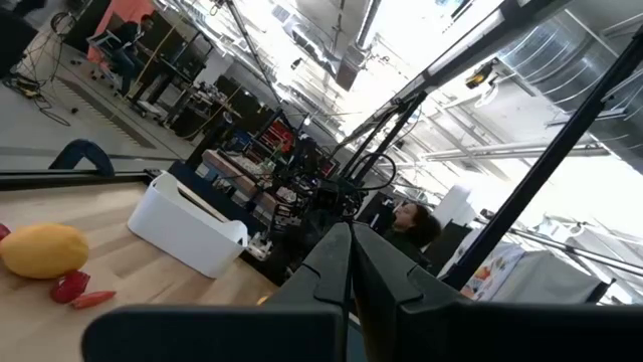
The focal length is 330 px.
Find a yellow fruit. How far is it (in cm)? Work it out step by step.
Location: (43, 249)
Endpoints: (44, 224), (44, 278)
Apparent span = 278 - 224 = 54 px
Physical span ≈ 5.3 cm
Distance = focal length · physical span / apparent span = 330 · 5.3 / 54 = 32.4 cm
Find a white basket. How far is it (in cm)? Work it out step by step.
Location: (206, 241)
Endpoints: (142, 197), (234, 259)
Apparent span = √((234 - 142)² + (259 - 197)²) = 111 px
Physical span ≈ 18.1 cm
Distance = focal length · physical span / apparent span = 330 · 18.1 / 111 = 53.8 cm
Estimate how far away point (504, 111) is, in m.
3.67
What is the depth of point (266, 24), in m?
4.90
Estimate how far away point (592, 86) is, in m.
2.27
